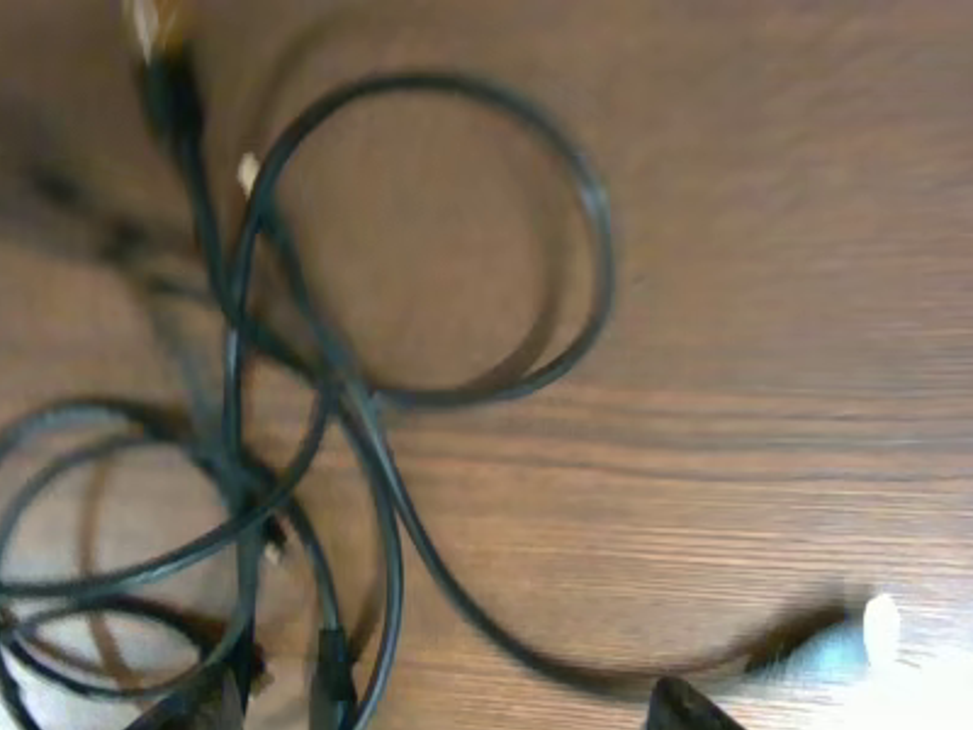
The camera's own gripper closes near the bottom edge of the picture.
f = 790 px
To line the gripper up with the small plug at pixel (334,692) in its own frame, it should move 4.3 cm to the left and 13.5 cm down.
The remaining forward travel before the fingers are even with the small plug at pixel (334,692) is 15.2 cm.
